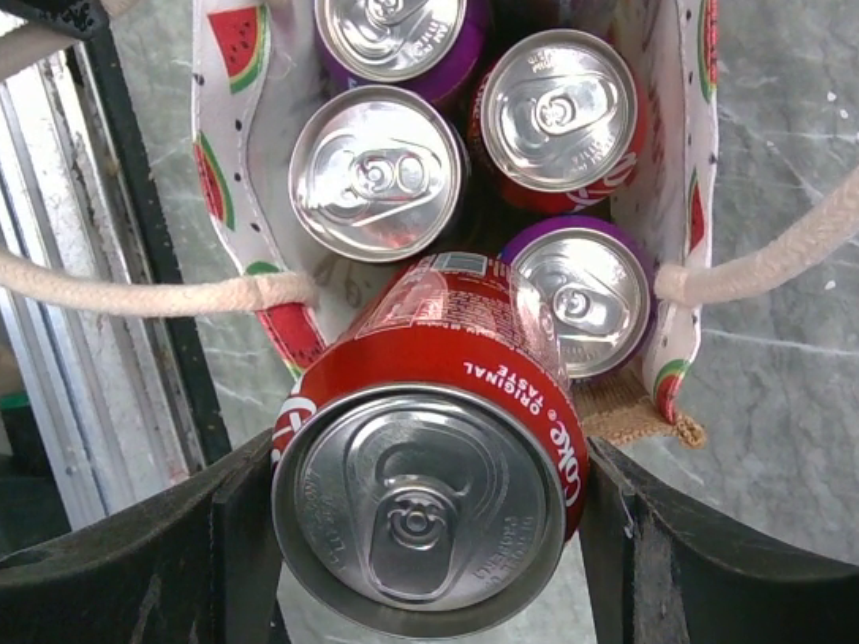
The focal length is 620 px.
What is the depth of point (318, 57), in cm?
23.9
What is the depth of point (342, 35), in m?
0.219
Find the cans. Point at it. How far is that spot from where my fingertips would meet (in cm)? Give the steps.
Where the fingertips would meet: pixel (449, 439), depth ≈ 14.9 cm
Cans: pixel (380, 171), depth ≈ 19.2 cm
Ahead = object depth - fingertip depth = 19.2 - 14.9 = 4.3 cm
Right of the fingertips ≈ -2.2 cm
Down from the fingertips ≈ -7.8 cm
Total distance = √(ahead² + right² + down²) = √(4.3² + (-2.2)² + (-7.8)²) = 9.2 cm
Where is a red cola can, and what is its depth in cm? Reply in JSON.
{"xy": [427, 469], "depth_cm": 11.5}
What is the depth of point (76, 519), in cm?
39.1
